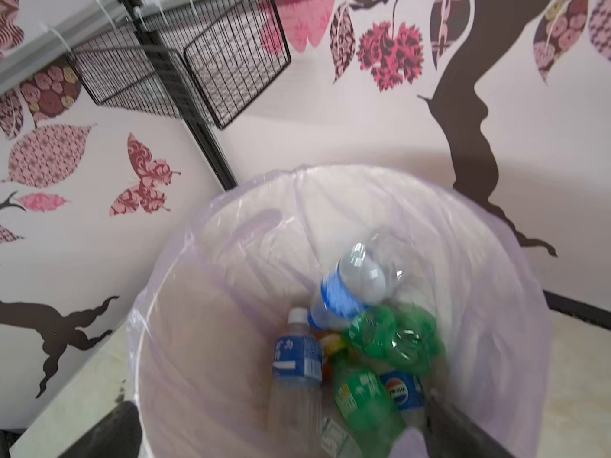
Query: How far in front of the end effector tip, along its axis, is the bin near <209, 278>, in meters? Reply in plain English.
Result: Along the tool axis, the bin near <209, 278> sits beyond the tool tip by 0.19 m.
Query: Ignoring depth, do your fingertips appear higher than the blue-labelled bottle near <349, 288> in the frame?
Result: No.
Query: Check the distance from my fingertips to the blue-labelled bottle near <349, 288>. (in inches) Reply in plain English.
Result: The blue-labelled bottle near <349, 288> lies roughly 11 in from the fingertips.
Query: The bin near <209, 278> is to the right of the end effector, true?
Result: no
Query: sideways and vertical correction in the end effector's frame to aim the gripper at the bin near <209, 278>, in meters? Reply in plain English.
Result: Aligning the claw with the bin near <209, 278> in gripper coordinates takes 0.07 m left and 0.07 m down.
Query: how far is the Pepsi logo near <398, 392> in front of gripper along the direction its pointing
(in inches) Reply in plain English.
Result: The fingertips would draw even with the Pepsi logo near <398, 392> after a forward move of 7 in.
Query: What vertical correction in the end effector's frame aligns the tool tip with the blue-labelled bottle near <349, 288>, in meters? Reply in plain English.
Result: The up/down offset of the blue-labelled bottle near <349, 288> from the tool axis, in the gripper's frame, is 0.12 m down.
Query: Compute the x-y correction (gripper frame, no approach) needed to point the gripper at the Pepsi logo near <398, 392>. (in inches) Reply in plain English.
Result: To center the Pepsi logo near <398, 392> on the tool axis, the gripper moves 6 in right and 8 in down.
